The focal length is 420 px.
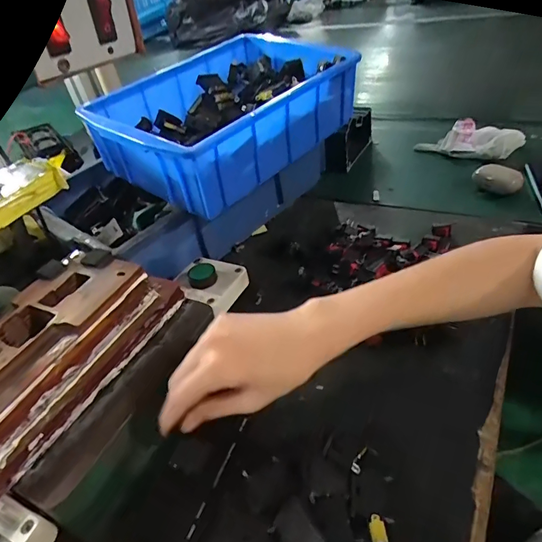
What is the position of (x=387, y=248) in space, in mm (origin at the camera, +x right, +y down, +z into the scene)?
(132, -26, 479)

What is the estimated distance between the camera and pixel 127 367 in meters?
0.349

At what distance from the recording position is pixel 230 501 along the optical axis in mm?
309

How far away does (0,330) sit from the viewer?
13.15 inches

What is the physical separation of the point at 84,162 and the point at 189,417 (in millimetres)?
524

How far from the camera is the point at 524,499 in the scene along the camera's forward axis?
1.570 feet

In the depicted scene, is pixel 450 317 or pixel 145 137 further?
pixel 145 137

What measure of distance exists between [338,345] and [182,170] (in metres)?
0.225

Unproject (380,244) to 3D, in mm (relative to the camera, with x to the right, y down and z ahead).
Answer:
(127, -31, 488)

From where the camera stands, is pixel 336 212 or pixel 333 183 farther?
pixel 333 183

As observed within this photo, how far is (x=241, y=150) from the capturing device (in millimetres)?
425

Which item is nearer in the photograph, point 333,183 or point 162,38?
point 333,183

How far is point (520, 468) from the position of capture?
0.956 m

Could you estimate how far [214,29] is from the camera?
1.294 meters

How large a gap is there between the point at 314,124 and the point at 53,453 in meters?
0.416

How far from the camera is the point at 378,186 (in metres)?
0.636

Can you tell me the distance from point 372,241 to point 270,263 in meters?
0.124

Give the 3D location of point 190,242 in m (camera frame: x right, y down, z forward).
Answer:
(-0.095, -0.034, 0.501)

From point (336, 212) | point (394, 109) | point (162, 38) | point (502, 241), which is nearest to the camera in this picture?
point (502, 241)

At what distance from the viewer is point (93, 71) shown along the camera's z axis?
606 millimetres

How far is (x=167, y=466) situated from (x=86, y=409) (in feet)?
0.266

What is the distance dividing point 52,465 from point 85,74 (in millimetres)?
538

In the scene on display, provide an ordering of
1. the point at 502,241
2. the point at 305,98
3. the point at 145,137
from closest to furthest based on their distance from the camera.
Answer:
the point at 502,241
the point at 145,137
the point at 305,98
